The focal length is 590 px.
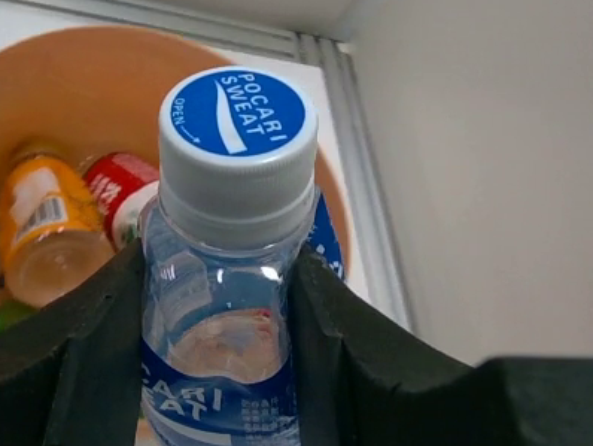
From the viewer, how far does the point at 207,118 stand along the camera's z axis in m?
0.107

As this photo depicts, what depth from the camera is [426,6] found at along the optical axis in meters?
0.690

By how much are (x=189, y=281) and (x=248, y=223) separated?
2.1 centimetres

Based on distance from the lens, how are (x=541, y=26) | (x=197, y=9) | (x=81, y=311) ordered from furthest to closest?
(x=197, y=9), (x=541, y=26), (x=81, y=311)

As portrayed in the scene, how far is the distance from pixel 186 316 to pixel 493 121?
1.720 feet

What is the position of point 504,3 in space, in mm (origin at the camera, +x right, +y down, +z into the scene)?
(206, -218, 583)

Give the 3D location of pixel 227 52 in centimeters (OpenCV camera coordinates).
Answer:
(-8.5, -20.8, 70.1)

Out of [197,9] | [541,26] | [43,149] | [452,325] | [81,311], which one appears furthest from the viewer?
[197,9]

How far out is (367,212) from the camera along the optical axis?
705 mm

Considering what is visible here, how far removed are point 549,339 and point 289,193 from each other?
470 millimetres

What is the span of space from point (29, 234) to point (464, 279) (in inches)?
17.17

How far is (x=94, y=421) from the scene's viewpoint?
0.092m

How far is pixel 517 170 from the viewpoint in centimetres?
55.7

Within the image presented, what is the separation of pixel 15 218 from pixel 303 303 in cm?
26.8

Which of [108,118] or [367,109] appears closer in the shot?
[108,118]

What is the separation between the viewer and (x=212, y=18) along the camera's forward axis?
2.402 ft

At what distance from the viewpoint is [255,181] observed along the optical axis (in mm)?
104

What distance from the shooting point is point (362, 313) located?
0.098 metres

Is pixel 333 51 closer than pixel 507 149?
No

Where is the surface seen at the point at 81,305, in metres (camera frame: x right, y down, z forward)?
(-0.037, 0.014, 0.098)

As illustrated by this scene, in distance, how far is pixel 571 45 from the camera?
514mm

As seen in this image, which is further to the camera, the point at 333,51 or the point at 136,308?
the point at 333,51

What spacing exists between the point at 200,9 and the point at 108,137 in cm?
41.3
